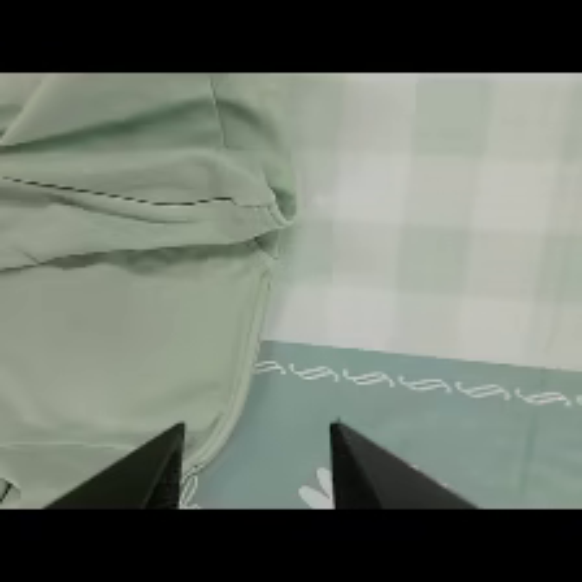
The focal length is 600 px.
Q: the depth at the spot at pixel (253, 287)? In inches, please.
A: Close to 15.4in.
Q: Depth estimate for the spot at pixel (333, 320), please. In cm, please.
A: It's about 38.7cm away.
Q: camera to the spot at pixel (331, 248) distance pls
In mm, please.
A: Somewhere near 372mm.
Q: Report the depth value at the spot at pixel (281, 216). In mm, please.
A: That's 361mm.
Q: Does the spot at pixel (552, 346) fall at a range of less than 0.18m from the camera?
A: no
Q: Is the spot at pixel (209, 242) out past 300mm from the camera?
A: yes
